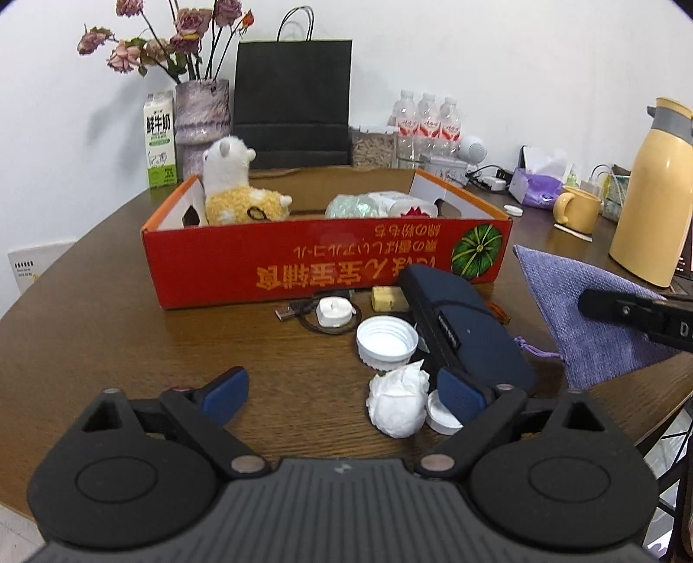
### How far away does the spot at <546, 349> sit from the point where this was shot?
approx. 8.9 in

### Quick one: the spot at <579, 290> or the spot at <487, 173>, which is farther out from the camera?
the spot at <487, 173>

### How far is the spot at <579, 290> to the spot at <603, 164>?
approx. 46.3 in

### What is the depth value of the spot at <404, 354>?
approx. 7.9 in

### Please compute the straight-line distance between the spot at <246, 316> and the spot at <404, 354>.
approx. 5.0 in

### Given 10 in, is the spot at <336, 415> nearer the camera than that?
yes

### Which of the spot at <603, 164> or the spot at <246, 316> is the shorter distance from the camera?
the spot at <246, 316>

